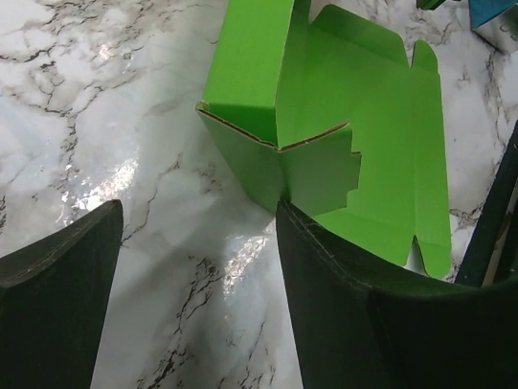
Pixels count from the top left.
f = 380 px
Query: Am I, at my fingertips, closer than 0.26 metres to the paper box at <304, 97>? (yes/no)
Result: Yes
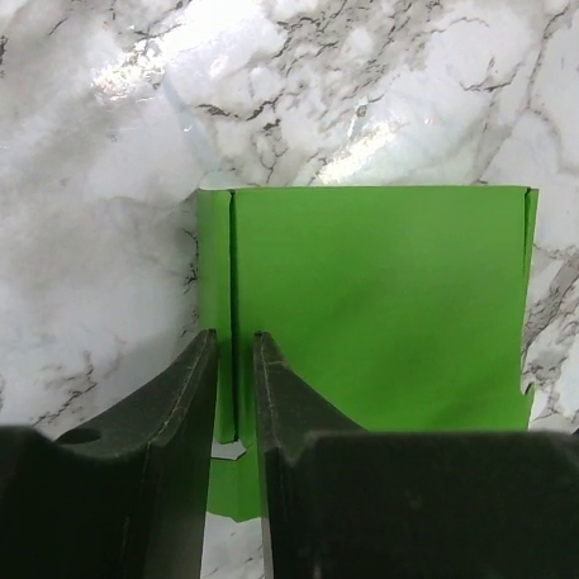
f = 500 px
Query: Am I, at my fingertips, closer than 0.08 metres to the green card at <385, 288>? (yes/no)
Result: Yes
